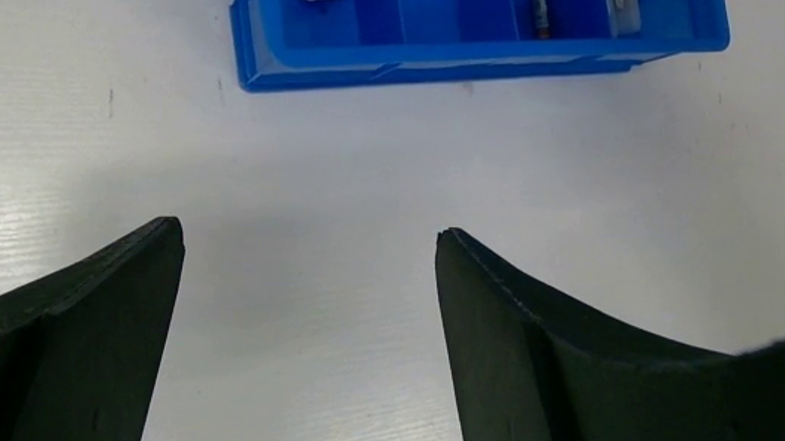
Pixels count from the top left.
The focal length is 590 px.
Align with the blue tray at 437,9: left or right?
Right.
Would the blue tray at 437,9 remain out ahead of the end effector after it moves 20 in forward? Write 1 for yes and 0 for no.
0
